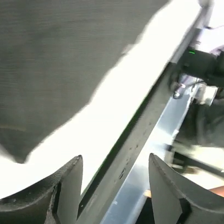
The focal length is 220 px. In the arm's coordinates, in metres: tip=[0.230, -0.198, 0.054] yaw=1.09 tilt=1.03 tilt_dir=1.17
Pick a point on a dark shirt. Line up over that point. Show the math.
Dark shirt: pixel (31, 60)
Spot straight below the gripper: (48, 128)
Gap right in the image ≈ 0.003 m
Gap up in the image ≈ 0.057 m
Image right, in the arm's axes = (cos(yaw), sin(yaw)) = (cos(1.09), sin(1.09)) = (0.462, 0.887)
Image up, in the arm's axes = (-sin(yaw), cos(yaw)) = (-0.887, 0.462)
Move = gap right × image right + gap up × image up = 0.003 × (0.462, 0.887) + 0.057 × (-0.887, 0.462) = (-0.049, 0.029) m
Goal = tip + move = (0.230, -0.198) + (-0.049, 0.029) = (0.181, -0.169) m
Distance to move = √((-0.049)² + 0.029²) = 0.057 m
Lined up already (within 0.02 m)? 0.057 ≥ 0.02, so no
